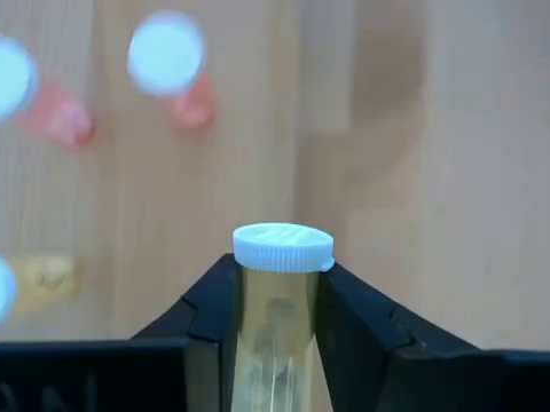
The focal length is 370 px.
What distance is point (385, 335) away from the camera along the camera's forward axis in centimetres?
6.4

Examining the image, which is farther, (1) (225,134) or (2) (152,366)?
(1) (225,134)

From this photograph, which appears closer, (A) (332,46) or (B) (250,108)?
(B) (250,108)

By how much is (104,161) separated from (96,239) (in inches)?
1.90

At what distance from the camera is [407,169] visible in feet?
0.894

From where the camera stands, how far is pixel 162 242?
219mm

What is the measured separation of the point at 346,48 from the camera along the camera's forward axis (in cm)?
28.3

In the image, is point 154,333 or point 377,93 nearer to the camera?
point 154,333

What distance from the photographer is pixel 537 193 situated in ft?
0.899

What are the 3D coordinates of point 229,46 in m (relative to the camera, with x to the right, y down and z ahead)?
(-0.029, -0.101, 0.234)

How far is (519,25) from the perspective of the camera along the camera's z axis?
11.43 inches

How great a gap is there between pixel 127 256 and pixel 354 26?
23.3 centimetres

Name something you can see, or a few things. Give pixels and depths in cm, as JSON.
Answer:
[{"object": "yellow bottle", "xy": [281, 256], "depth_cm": 9.3}]

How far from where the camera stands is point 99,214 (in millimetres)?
218

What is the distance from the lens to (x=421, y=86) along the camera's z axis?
0.281 m

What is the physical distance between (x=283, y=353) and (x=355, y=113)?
0.706 feet

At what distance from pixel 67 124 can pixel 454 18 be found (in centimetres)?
28.3

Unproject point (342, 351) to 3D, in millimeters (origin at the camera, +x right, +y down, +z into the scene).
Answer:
(14, 32, 82)
